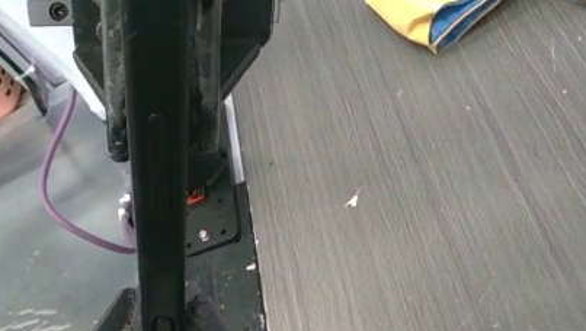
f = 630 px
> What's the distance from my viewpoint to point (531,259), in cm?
49.6cm, roughly.
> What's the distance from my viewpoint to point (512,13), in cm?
63.9cm, roughly.
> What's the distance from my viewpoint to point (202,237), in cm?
62.5cm, roughly.
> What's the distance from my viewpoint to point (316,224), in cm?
59.1cm, roughly.
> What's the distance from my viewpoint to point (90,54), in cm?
18.0cm, roughly.
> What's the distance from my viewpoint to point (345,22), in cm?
73.4cm, roughly.
